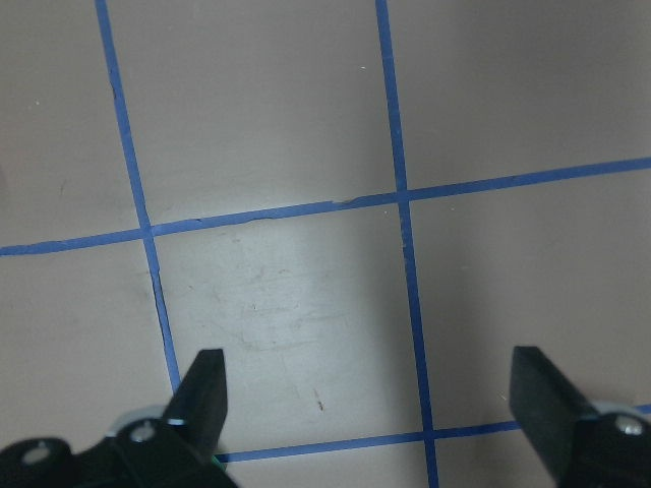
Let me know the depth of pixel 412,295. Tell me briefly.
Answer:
0.444 m from the camera.
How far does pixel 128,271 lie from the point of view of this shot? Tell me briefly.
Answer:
Roughly 0.446 m.
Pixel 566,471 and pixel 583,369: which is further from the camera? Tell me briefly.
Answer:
My answer is pixel 583,369.
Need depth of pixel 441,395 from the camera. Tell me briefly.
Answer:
Depth: 0.460 m.
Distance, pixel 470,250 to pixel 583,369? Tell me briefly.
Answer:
Around 0.161 m, point to point.
